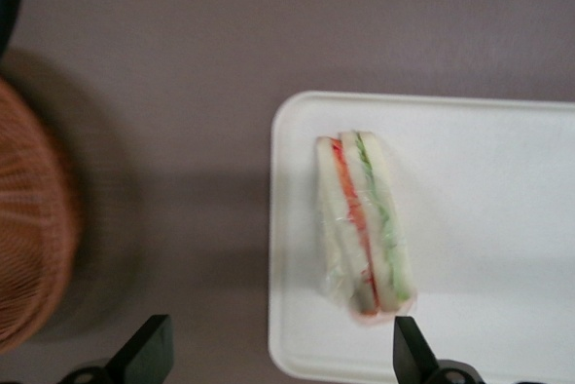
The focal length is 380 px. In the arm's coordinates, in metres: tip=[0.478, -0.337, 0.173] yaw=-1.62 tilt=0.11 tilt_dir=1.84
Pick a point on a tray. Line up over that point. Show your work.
Tray: pixel (507, 187)
Spot straight below the gripper: (319, 220)
Offset right in the picture ≈ 0.157 m
Offset up in the picture ≈ 0.030 m
Picture right, in the arm's axes = (cos(yaw), sin(yaw)) = (cos(-1.62), sin(-1.62)) = (-0.049, -0.999)
Picture up, in the arm's axes = (-sin(yaw), cos(yaw)) = (0.999, -0.049)
Move = offset right × picture right + offset up × picture up = 0.157 × (-0.049, -0.999) + 0.030 × (0.999, -0.049) = (0.022, -0.158) m
Target = tip + move = (0.478, -0.337) + (0.022, -0.158) = (0.500, -0.495) m
Length of the move = √(0.022² + (-0.158)²) = 0.160 m
Already lined up (within 0.02 m)? 0.160 ≥ 0.02, so no
